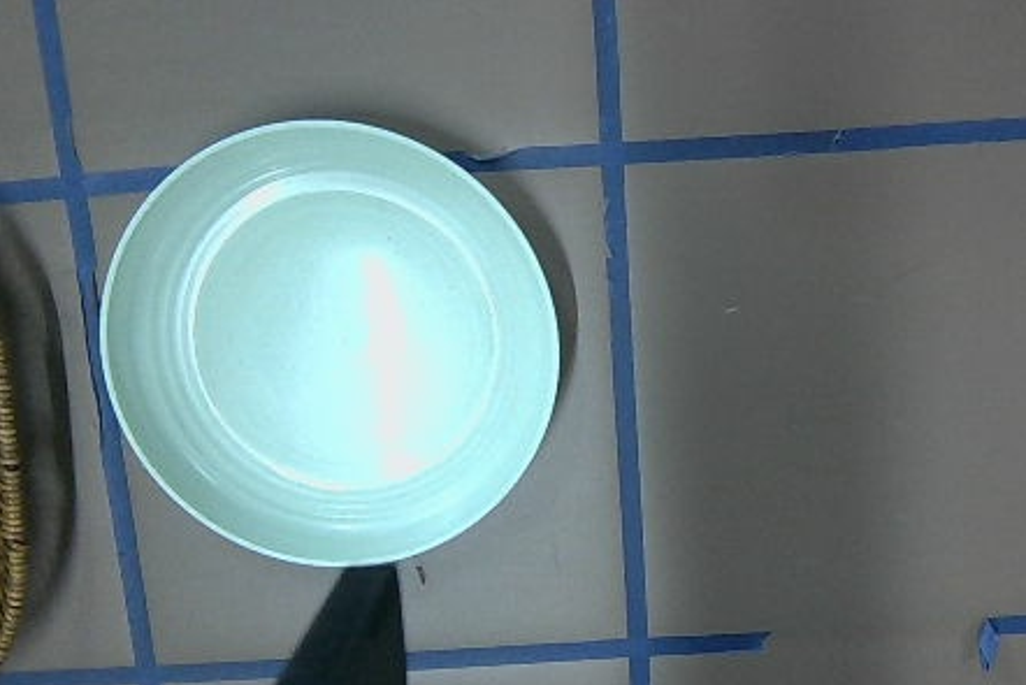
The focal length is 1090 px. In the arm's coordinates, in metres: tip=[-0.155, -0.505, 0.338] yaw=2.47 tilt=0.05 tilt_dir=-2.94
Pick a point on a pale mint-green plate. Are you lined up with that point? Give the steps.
Pale mint-green plate: pixel (328, 330)
Going straight down, the gripper lands at: (667, 289)
Offset right in the picture ≈ -0.153 m
Offset up in the picture ≈ -0.015 m
Picture right, in the arm's axes = (cos(yaw), sin(yaw)) = (cos(2.47), sin(2.47)) = (-0.783, 0.622)
Picture up, in the arm's axes = (-sin(yaw), cos(yaw)) = (-0.622, -0.783)
Move = offset right · picture right + offset up · picture up = -0.153 · (-0.783, 0.622) + (-0.015) · (-0.622, -0.783) = (0.129, -0.083) m
Goal = tip + move = (-0.155, -0.505) + (0.129, -0.083) = (-0.026, -0.588) m
Length of the move = √(0.129² + (-0.083)²) = 0.153 m
Lined up (within 0.02 m)? 0.153 ≥ 0.02, so no
